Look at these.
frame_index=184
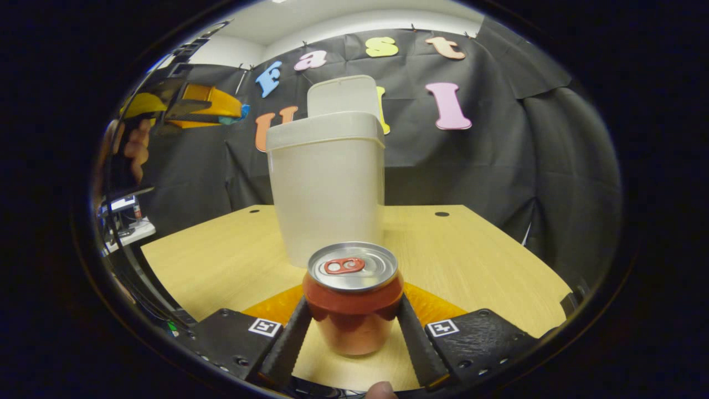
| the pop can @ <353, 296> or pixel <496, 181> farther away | pixel <496, 181> |
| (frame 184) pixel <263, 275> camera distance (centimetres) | 28 |
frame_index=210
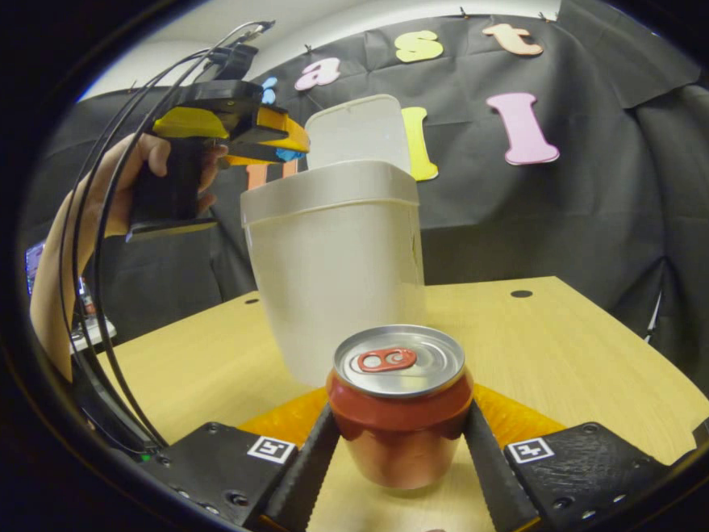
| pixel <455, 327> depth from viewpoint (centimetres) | 44 |
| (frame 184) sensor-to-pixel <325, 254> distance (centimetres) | 11 |
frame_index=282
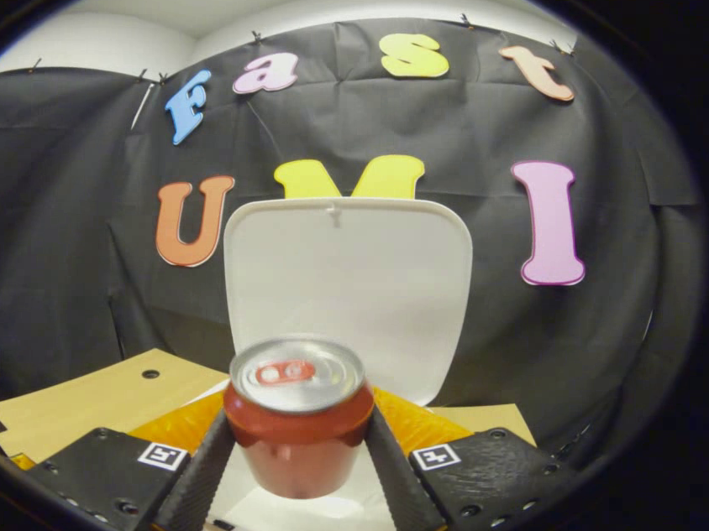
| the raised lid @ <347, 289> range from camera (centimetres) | 19 |
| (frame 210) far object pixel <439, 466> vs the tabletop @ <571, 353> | tabletop @ <571, 353> |
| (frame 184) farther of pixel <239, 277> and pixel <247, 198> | pixel <247, 198> |
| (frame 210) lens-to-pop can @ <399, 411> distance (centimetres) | 8 |
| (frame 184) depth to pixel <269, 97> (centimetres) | 83 |
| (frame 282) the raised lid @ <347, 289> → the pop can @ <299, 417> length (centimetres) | 12 |
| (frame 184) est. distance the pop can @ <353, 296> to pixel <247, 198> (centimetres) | 119 |
